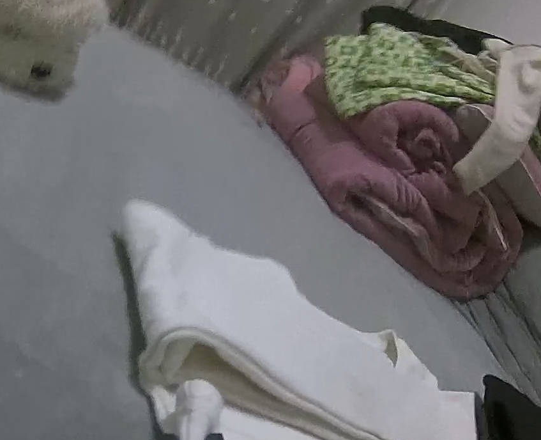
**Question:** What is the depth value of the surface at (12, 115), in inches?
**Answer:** Somewhere near 12.1 inches.

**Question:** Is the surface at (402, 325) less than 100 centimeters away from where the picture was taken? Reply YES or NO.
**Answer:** YES

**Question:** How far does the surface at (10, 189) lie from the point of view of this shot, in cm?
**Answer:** Maybe 22.9 centimeters.

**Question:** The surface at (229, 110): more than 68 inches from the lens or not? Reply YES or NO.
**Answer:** NO

